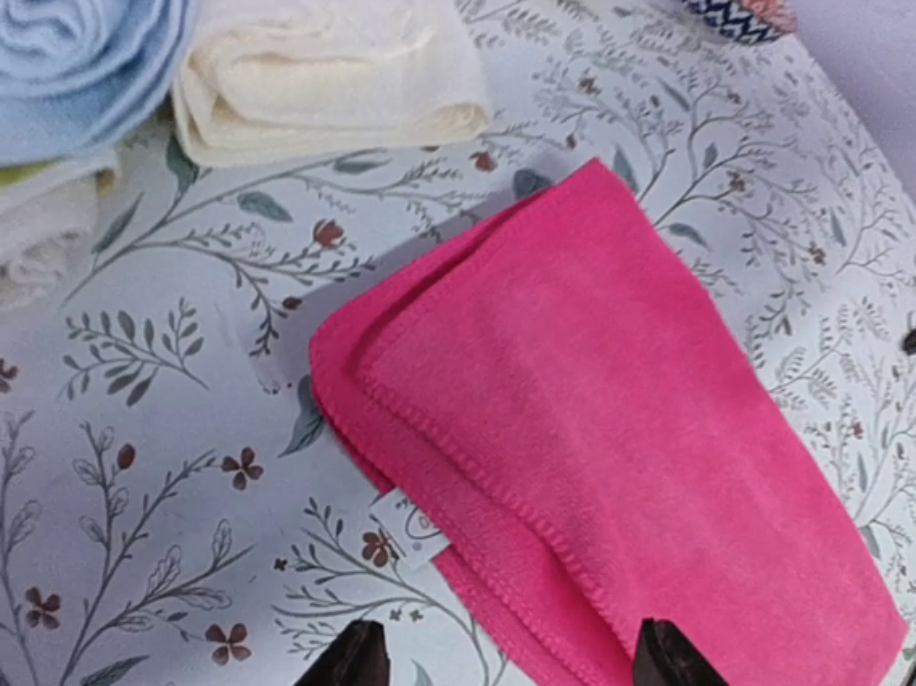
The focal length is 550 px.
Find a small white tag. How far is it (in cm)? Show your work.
Position in the image: (416, 538)
Edges: (384, 496), (431, 558)
Size in the image = sqrt((431 - 384)^2 + (558 - 496)^2) = 78 px
Actual size: about 2.5 cm
Depth = focal length * actual size / size in the image = 550 * 2.5 / 78 = 17.6 cm
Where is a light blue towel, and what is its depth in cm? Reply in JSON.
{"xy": [90, 58], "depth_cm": 10.4}
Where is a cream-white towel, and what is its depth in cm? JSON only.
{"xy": [292, 74], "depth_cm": 18.1}
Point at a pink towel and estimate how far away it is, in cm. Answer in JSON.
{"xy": [544, 380], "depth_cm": 19.4}
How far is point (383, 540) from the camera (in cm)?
16.5
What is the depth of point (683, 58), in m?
0.325
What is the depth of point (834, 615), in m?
0.222
